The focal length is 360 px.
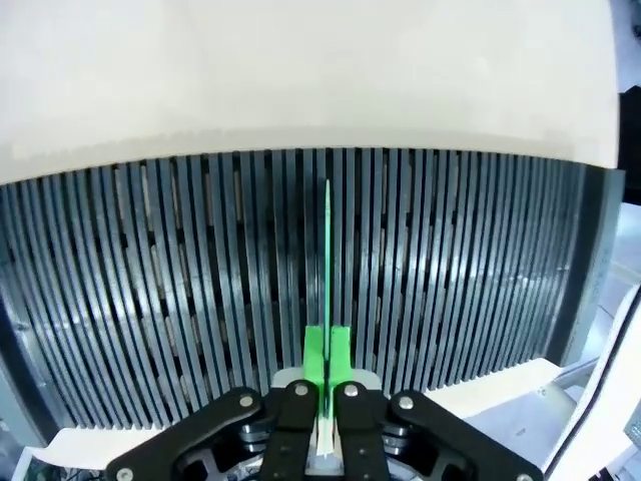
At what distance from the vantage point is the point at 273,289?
205mm

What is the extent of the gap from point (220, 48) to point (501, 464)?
21.7 centimetres

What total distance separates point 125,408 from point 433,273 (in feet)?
0.75

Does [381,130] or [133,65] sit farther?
[381,130]

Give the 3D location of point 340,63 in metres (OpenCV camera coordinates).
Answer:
(0.012, -0.109, 0.189)

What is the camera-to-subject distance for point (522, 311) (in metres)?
0.26

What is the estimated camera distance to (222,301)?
195 mm

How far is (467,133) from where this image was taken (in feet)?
0.73

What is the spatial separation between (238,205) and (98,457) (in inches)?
10.39

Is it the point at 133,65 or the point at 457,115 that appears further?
the point at 457,115

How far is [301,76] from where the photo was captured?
0.615 ft

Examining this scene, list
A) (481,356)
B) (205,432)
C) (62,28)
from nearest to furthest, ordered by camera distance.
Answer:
1. (205,432)
2. (62,28)
3. (481,356)

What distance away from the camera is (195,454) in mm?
78

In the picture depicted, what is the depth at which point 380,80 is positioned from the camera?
197 millimetres

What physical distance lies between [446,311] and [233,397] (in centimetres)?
17.8

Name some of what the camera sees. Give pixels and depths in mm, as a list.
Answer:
- long black ribbed rack [150, 281]: 180 mm

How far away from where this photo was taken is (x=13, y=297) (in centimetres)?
16.2

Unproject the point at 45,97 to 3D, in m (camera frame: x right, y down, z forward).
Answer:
(-0.163, -0.091, 0.154)
